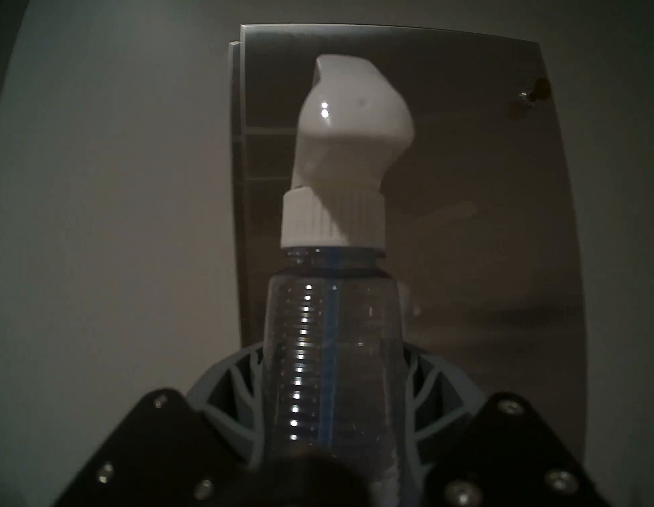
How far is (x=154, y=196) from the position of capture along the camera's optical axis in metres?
0.304

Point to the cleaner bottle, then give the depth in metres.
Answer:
(330, 365), 0.088 metres

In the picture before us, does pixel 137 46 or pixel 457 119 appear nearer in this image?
pixel 457 119

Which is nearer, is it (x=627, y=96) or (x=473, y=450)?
(x=473, y=450)

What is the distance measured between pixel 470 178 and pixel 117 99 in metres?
0.358

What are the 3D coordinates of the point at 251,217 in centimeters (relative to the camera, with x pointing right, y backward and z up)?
(-6.0, -25.8, 2.8)

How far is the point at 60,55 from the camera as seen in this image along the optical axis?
31.0 centimetres

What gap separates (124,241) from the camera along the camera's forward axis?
0.299m

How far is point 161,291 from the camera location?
29.7 cm

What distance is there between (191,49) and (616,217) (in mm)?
527

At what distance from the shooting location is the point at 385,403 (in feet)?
0.284

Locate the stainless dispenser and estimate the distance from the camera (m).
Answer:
(490, 245), 0.270 m

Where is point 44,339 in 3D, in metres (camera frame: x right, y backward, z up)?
(-0.283, -0.287, -0.086)

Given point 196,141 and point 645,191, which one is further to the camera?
point 645,191

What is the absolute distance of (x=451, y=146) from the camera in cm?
27.5

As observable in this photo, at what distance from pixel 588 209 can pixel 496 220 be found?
176mm

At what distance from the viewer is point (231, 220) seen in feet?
1.008

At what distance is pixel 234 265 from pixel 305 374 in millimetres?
230

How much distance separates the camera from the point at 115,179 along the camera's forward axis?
0.303m
